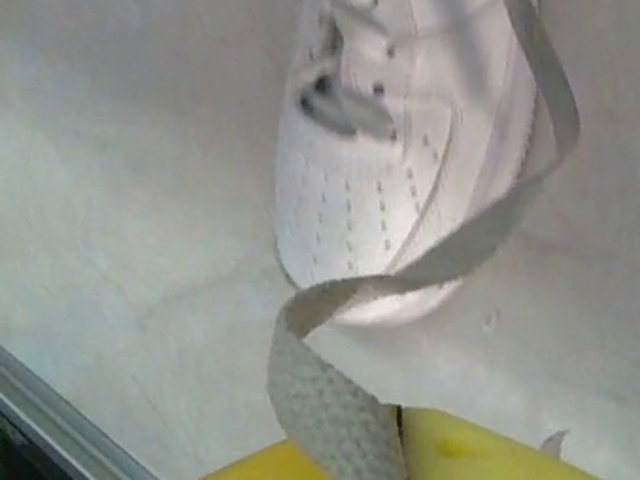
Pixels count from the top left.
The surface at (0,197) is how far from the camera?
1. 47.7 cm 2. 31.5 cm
1.
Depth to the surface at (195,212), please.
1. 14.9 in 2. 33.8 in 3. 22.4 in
1.
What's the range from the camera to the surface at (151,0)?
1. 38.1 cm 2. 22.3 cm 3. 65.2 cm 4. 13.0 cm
1.
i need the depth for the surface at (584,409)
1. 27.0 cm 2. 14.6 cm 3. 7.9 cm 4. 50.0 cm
1.
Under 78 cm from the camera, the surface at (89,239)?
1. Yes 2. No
1.
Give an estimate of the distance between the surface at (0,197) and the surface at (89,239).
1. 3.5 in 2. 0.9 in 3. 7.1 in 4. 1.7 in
1.
